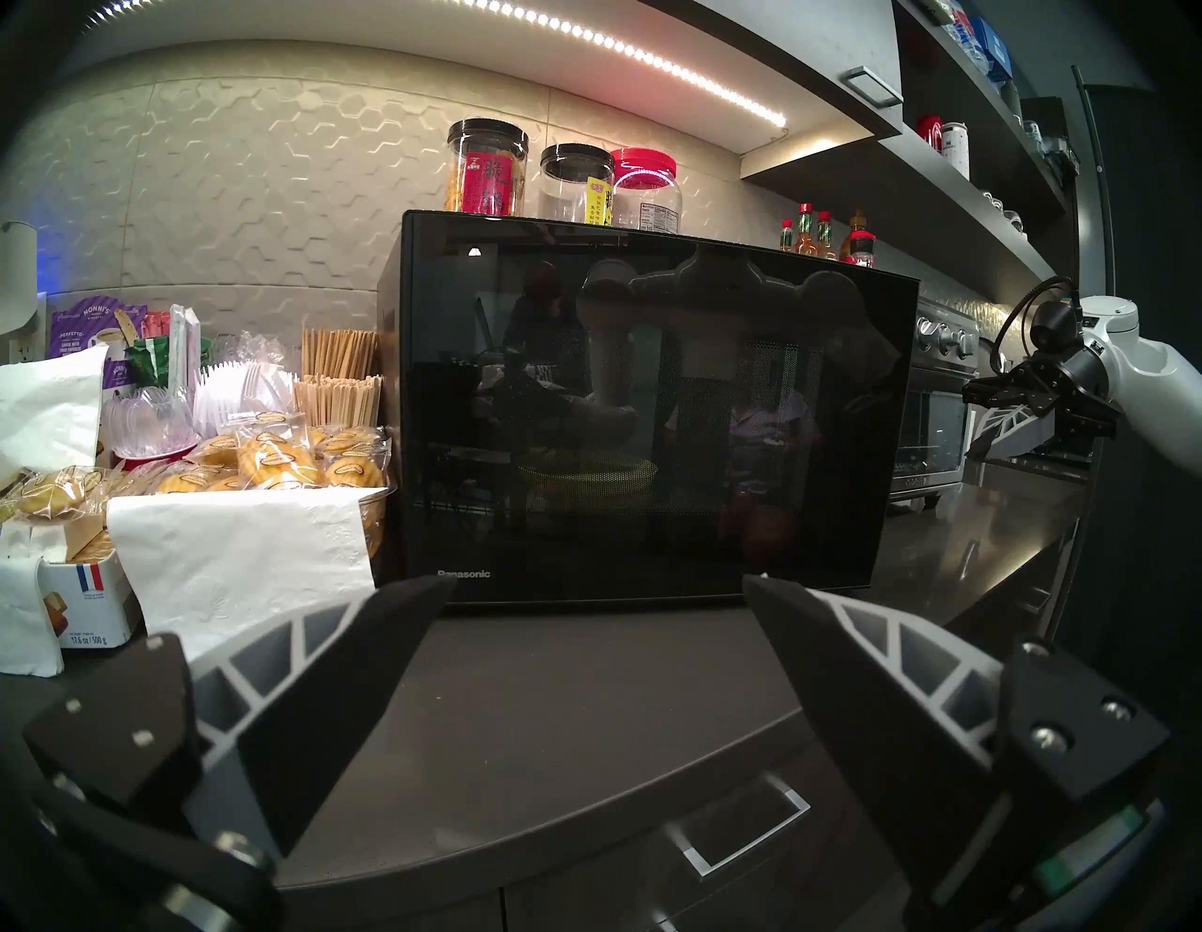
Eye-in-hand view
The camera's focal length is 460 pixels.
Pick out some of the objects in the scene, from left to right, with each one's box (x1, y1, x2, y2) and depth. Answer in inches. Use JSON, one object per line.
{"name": "white paper sheet", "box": [108, 488, 374, 660], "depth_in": 10.1}
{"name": "wrapped cookie", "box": [231, 412, 323, 489], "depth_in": 13.0}
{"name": "wrapped cookie", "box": [315, 427, 388, 460], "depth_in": 15.7}
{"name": "wrapped cookie", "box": [324, 454, 387, 488], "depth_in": 14.3}
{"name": "black microwave", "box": [378, 211, 918, 605], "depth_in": 13.3}
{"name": "red-lidded plastic jar", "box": [445, 118, 529, 216], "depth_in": 19.3}
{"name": "black-lidded plastic jar", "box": [538, 143, 615, 225], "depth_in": 22.1}
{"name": "red-lidded plastic jar", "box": [611, 148, 682, 234], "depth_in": 26.0}
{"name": "white can", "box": [942, 122, 971, 180], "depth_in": 35.6}

